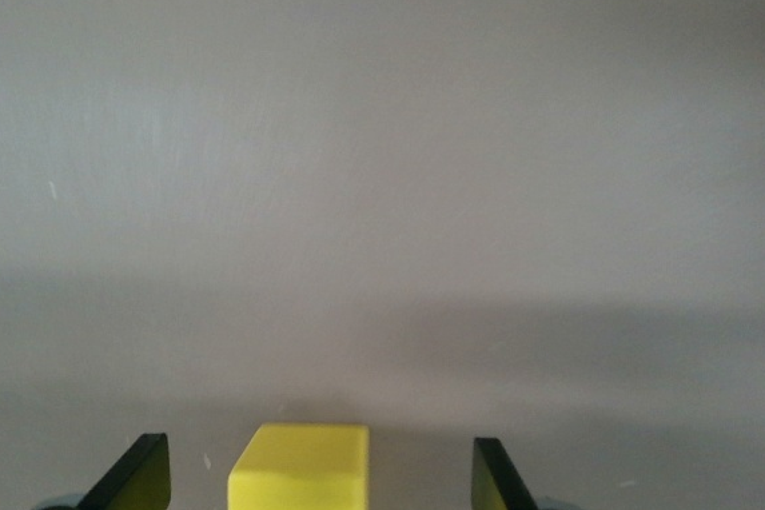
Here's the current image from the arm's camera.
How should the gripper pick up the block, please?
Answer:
Grip it by opposite sides.
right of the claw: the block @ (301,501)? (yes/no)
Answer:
No.
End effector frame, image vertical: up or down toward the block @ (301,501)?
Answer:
down
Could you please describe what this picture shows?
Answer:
A yellow block sits between two dark gripper fingers on a plain greyish surface.
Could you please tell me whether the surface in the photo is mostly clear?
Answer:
Yes, most of the surface is empty.
